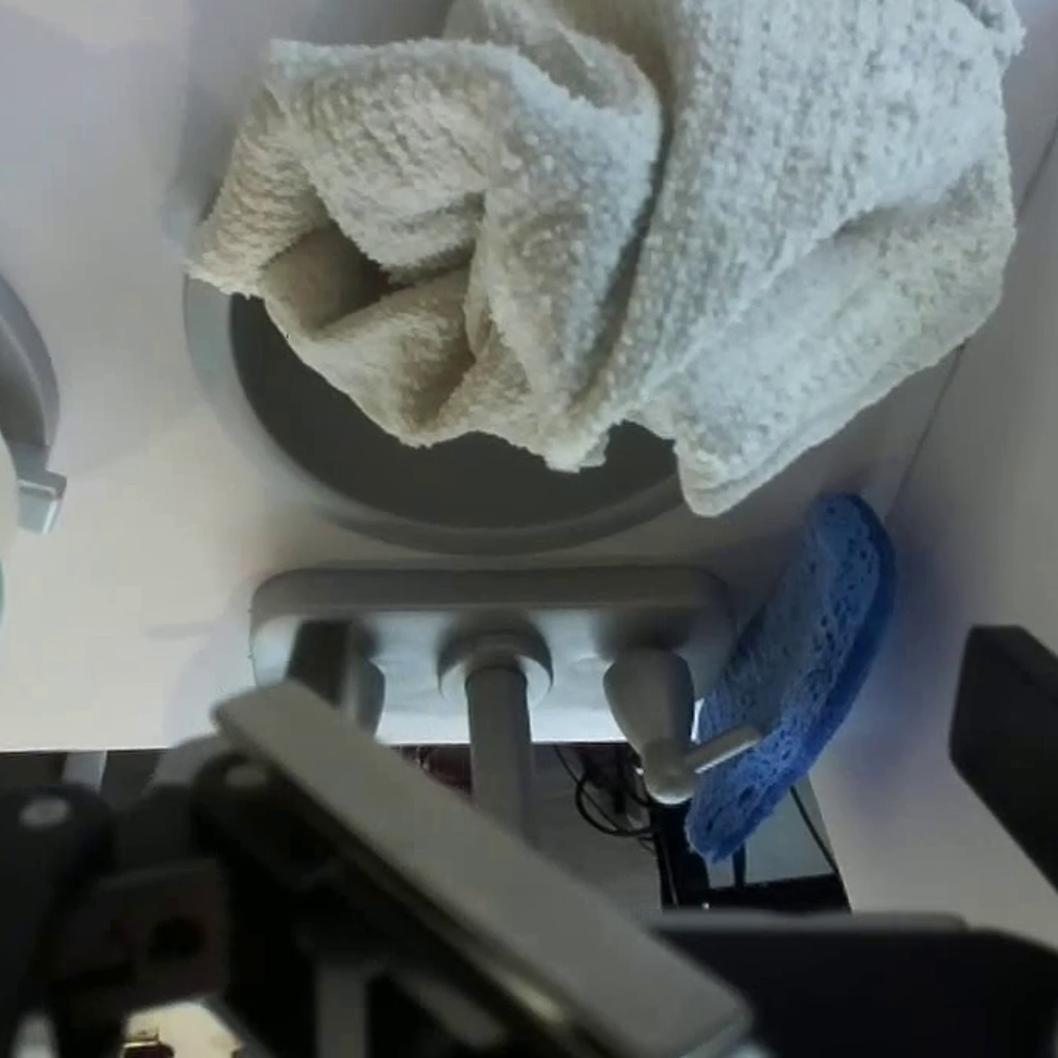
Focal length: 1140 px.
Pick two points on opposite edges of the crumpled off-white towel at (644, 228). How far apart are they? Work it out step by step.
Real span ≈ 17.2 cm
Edges: (203, 228), (1015, 228)
Span in pixels = 1015 - 203 = 812 px
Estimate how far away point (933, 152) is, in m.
0.186
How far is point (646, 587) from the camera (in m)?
0.358
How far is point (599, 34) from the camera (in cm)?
19.6
